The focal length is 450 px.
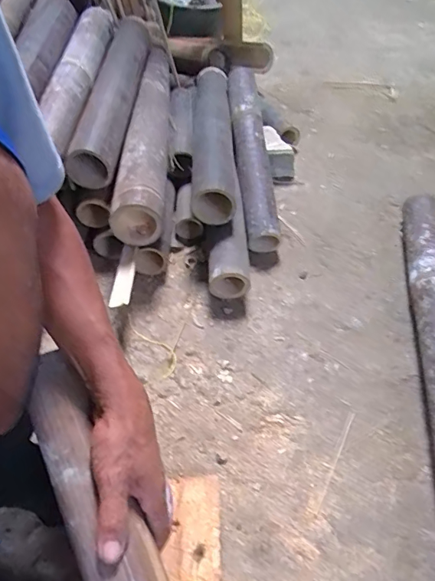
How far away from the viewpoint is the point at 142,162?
2.394ft

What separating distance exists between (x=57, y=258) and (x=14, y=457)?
0.850ft

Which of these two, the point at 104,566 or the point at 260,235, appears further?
the point at 260,235

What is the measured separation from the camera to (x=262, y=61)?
3.345 feet

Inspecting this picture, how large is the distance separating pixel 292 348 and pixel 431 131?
2.535 feet

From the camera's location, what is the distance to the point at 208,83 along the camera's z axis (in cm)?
98.5

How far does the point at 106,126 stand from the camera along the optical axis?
0.73m

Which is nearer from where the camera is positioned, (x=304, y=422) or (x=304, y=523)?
(x=304, y=523)

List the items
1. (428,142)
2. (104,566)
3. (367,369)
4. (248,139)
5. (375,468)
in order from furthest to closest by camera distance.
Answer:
(428,142), (248,139), (367,369), (375,468), (104,566)

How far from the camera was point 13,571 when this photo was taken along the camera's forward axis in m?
0.50

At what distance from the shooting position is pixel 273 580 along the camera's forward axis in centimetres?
50.2

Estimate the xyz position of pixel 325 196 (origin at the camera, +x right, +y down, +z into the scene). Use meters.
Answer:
(0.224, -0.196, 0.939)

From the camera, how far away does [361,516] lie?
54.3 cm

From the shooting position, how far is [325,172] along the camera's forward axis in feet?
3.23

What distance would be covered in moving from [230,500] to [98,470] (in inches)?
8.92

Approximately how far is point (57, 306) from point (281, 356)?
0.38 metres

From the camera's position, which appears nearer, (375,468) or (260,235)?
(375,468)

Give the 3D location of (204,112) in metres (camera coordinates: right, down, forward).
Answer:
(-0.025, -0.351, 0.887)

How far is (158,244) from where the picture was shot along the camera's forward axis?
0.75 m

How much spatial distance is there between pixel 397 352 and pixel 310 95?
791mm

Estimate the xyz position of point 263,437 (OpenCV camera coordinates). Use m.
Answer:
(0.062, 0.197, 0.605)

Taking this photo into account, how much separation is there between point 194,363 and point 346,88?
0.94 metres

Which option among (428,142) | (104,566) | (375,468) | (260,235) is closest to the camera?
(104,566)
